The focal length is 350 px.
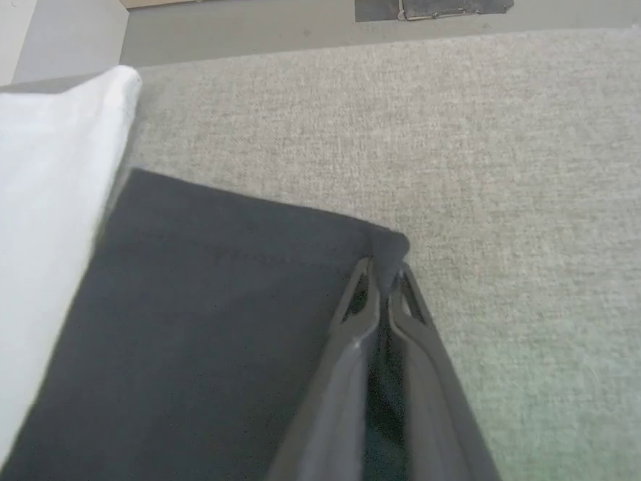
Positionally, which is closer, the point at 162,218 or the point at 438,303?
the point at 438,303

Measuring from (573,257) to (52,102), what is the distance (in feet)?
0.626

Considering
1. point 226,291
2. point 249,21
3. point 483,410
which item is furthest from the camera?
point 249,21

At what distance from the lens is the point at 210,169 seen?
0.125 meters

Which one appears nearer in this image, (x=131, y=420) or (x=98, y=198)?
(x=131, y=420)

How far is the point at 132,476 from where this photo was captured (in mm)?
95

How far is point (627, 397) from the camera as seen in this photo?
80mm

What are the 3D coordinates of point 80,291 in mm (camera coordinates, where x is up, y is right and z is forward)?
(-15, -72, 116)

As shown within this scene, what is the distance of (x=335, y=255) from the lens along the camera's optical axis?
0.343 ft

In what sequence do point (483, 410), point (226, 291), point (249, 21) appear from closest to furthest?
point (483, 410)
point (226, 291)
point (249, 21)

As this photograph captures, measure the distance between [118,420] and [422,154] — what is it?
0.115 metres

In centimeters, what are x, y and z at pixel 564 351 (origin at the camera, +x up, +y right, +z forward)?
(-3.0, 6.5, 8.6)

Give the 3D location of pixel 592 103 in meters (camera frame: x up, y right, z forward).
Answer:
(0.048, 0.094, 0.109)

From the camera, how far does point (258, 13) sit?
61.4cm

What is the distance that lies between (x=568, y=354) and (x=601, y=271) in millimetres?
26

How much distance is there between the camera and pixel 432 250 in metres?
0.101

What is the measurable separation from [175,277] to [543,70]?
0.144m

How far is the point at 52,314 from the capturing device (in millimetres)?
116

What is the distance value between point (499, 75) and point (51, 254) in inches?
6.41

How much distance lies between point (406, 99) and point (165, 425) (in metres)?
0.123

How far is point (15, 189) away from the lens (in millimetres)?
132

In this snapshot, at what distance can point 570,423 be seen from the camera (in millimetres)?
81

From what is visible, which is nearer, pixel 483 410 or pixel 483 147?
pixel 483 410
